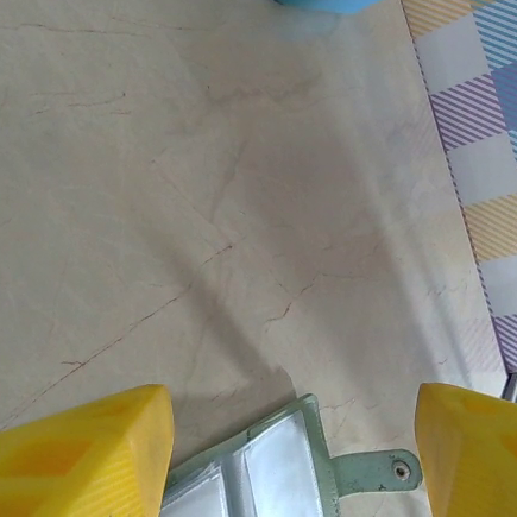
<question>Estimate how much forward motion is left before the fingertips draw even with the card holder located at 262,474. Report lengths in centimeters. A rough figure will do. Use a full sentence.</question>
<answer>The forward distance from the fingertips along the approach axis to the card holder located at 262,474 is 7 centimeters.</answer>
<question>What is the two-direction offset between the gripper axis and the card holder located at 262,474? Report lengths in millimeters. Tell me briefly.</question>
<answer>Move 13 millimeters left and 117 millimeters down.</answer>
